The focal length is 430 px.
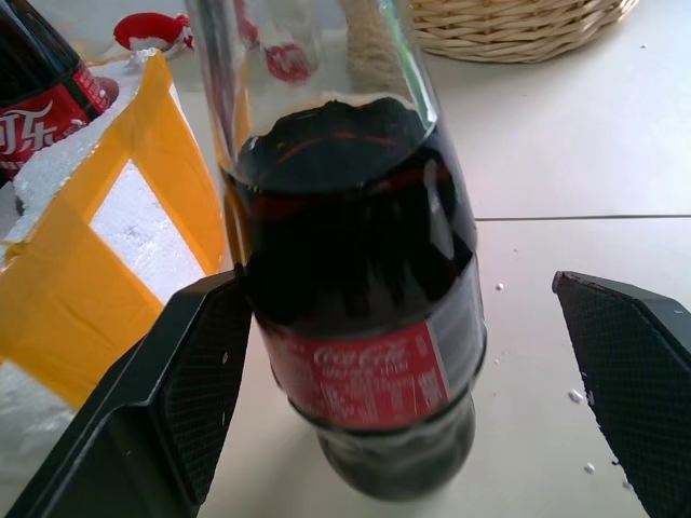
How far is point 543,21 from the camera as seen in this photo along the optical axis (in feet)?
0.819

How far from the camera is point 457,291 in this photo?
8.0 cm

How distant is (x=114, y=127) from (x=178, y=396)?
12.4 cm

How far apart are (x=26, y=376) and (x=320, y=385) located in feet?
0.268

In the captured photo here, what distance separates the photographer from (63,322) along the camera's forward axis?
4.73 inches

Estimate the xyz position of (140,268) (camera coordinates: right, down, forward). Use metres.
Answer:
(-0.073, 0.003, 0.155)

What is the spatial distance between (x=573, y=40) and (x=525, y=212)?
0.487ft

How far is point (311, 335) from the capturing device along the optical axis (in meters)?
0.076

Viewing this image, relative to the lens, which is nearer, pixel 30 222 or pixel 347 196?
pixel 347 196

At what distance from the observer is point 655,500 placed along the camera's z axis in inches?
2.64

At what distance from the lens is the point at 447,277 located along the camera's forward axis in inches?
3.03

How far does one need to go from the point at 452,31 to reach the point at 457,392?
0.827 ft

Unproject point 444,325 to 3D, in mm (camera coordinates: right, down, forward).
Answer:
(19, 12, 78)

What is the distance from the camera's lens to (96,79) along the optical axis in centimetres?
16.8

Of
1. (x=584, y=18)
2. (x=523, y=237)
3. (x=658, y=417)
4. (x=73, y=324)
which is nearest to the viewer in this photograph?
(x=658, y=417)

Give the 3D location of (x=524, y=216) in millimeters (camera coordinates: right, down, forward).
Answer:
(78, -18, 183)

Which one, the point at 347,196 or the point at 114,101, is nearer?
the point at 347,196

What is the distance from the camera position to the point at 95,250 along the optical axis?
13.4 centimetres

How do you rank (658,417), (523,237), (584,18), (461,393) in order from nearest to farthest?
(658,417), (461,393), (523,237), (584,18)

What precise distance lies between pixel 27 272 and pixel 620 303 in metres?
0.137

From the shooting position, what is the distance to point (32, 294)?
0.112 m

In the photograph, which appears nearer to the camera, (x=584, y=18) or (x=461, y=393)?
(x=461, y=393)
